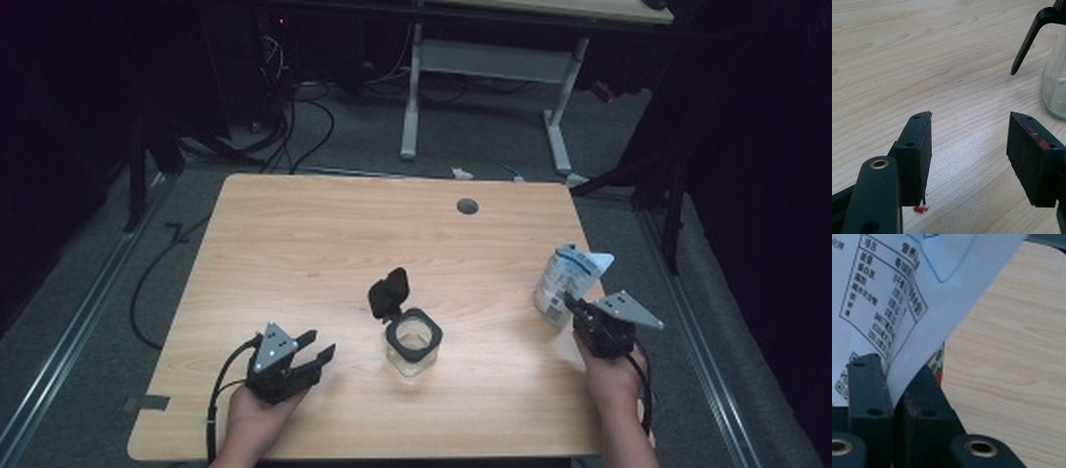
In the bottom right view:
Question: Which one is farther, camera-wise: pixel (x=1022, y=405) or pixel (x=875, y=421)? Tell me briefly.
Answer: Farther: pixel (x=1022, y=405)

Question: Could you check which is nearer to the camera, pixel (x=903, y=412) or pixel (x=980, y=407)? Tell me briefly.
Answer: Pixel (x=903, y=412), by the look of it.

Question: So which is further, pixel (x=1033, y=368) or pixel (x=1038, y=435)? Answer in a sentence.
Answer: The farther one is pixel (x=1033, y=368).

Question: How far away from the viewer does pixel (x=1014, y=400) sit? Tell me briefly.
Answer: Around 0.237 m.

